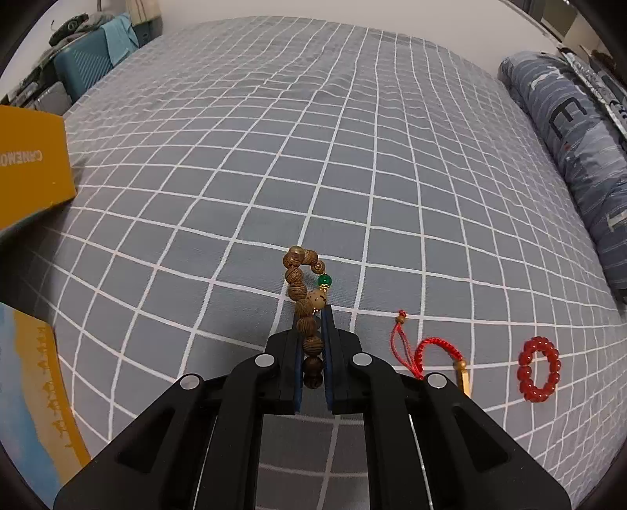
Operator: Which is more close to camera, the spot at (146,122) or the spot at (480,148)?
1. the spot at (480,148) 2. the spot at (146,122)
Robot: 2
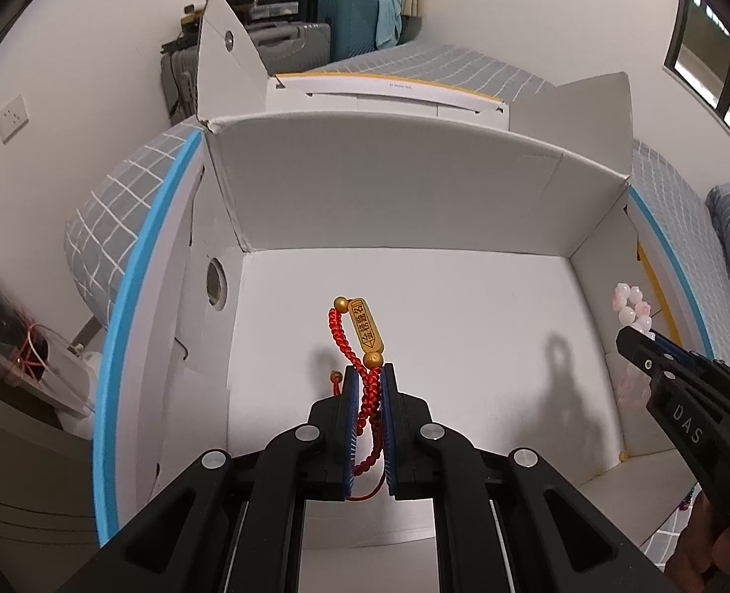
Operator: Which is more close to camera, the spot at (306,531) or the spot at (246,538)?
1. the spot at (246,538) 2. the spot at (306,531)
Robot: 1
